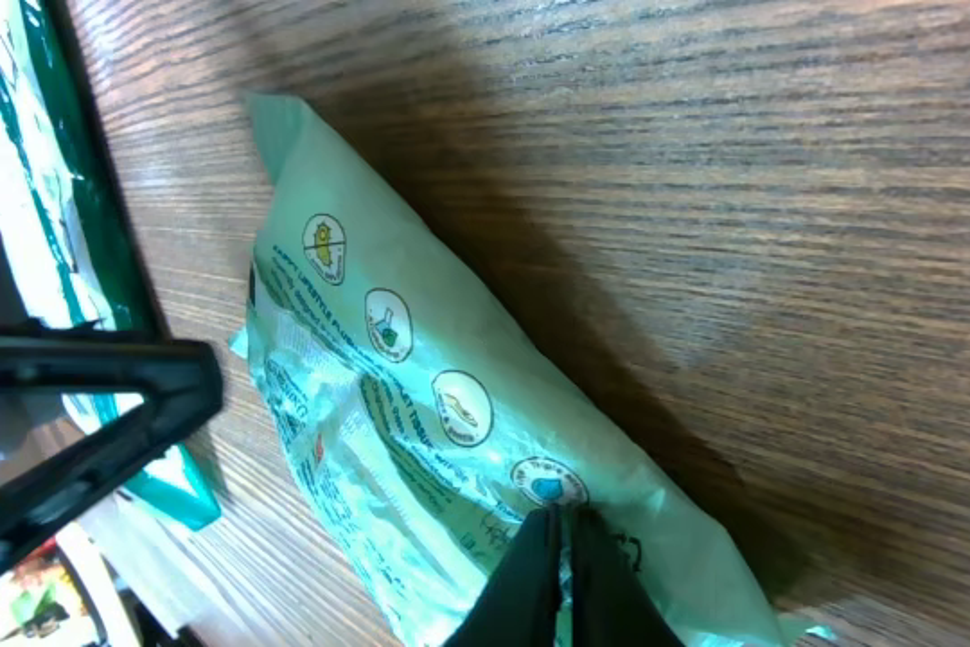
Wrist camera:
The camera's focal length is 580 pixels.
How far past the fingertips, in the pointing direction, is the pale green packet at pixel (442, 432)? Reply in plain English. 0.8 cm from the fingertips.
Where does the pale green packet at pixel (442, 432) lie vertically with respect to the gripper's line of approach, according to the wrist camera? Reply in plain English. 1.4 cm up relative to the gripper axis.
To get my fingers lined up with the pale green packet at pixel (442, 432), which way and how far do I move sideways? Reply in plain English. 2.0 cm left or so.
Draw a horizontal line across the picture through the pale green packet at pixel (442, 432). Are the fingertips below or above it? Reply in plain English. In the picture, the fingertips are below the pale green packet at pixel (442, 432).
